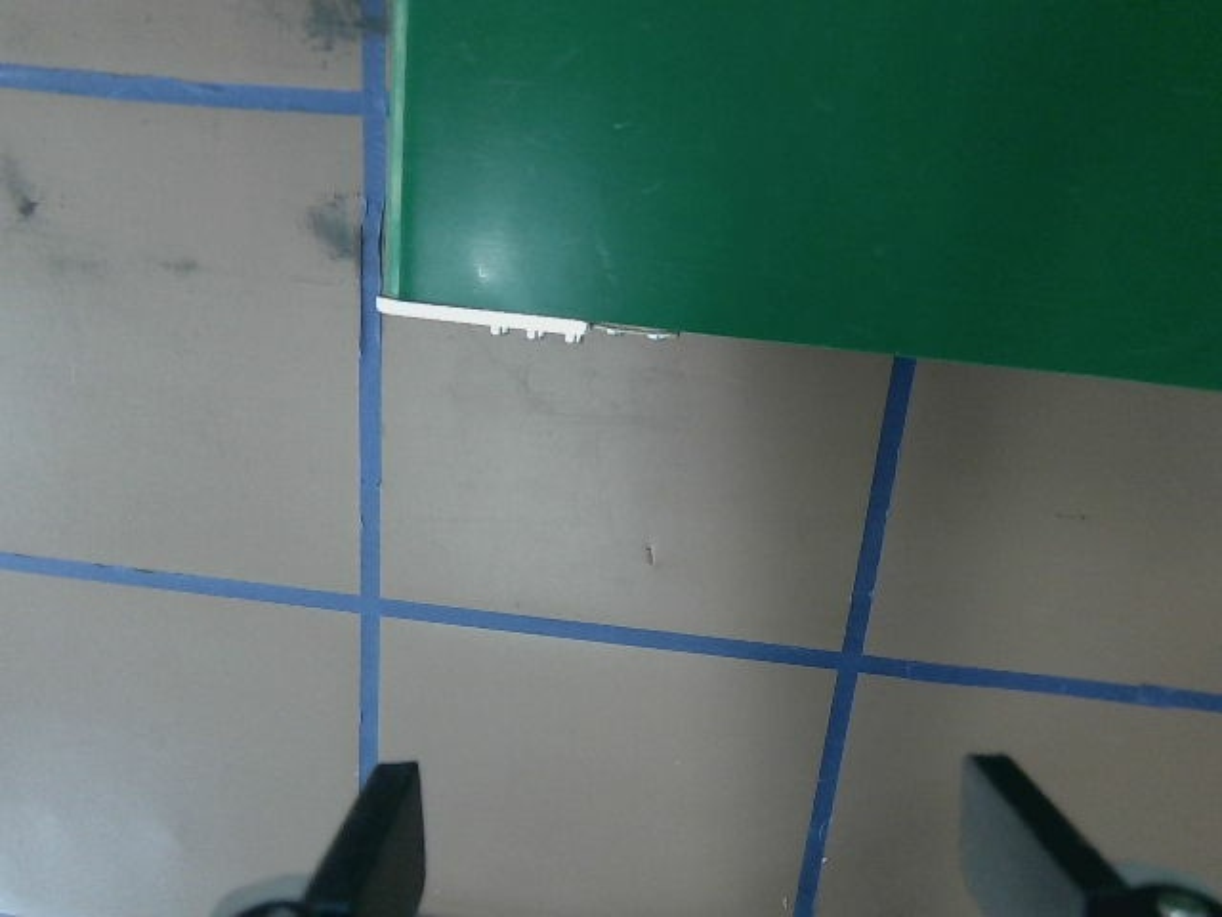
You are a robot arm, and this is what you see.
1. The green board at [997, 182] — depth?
about 300mm
